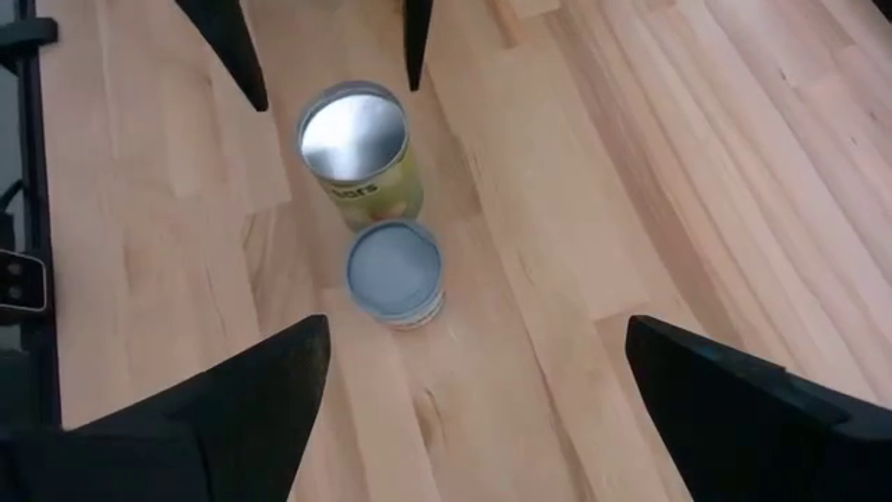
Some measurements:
Give the sideways, vertical and forward/back distances from the fingertips to the can located at (354, 151). [cm] Digits only. Positive means right and down and forward.
=> -6.2, -1.9, 17.2
